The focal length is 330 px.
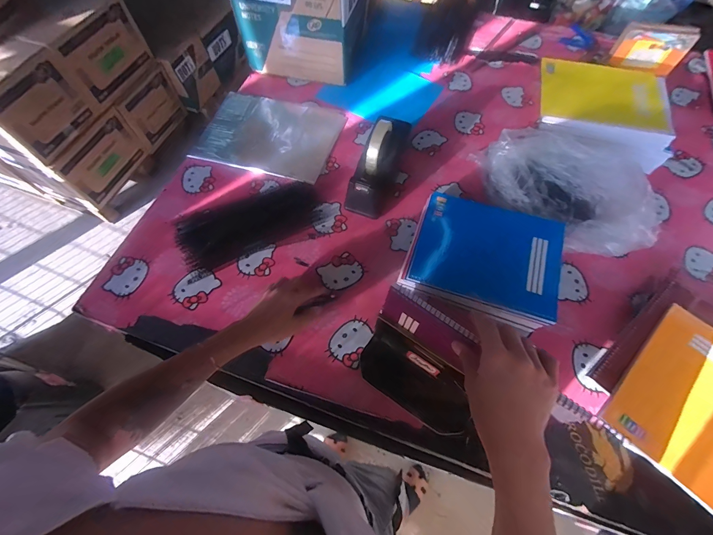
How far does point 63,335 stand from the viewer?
4.742ft

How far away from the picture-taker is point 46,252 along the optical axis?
170.5cm

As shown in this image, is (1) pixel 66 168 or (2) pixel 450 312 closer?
(2) pixel 450 312

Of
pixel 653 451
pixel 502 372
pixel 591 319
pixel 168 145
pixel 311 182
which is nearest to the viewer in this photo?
pixel 502 372

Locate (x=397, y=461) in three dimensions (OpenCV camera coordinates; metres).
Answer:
(0.157, 0.739, 1.264)

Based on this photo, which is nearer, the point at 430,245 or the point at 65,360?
the point at 430,245

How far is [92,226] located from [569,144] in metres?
2.11

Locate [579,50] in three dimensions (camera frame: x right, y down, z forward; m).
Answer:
(0.658, -0.642, 0.978)

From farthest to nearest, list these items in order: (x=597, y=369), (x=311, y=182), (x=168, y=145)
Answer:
(x=168, y=145) > (x=311, y=182) > (x=597, y=369)

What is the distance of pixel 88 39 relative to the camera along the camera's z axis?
56.16 inches

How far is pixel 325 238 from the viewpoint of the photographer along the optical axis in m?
0.68

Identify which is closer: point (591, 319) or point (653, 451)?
point (653, 451)

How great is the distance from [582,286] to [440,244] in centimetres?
28.6

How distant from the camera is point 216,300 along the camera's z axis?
618 millimetres

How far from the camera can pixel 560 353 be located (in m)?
0.58

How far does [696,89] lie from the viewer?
0.89 m

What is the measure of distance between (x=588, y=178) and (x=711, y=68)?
0.69 m

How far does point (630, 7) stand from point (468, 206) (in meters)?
2.26

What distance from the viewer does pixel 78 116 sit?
4.713 feet

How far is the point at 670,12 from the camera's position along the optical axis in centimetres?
179.2

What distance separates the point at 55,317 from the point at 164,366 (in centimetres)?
160.4

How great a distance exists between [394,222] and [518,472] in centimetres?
49.0

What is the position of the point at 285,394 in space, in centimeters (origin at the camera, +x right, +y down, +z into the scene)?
(-11.8, 21.0, 54.9)
